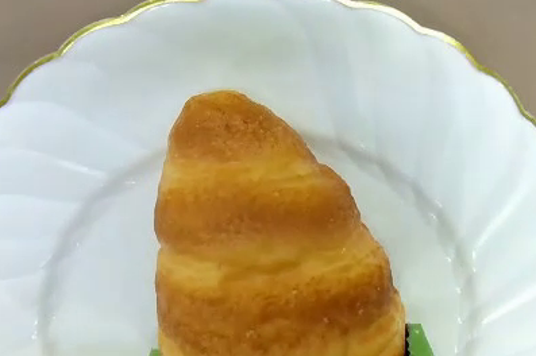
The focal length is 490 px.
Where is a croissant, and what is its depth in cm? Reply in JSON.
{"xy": [281, 313], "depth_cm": 10.4}
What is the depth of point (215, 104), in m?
0.107
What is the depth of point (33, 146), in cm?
12.3
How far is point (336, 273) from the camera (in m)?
0.109
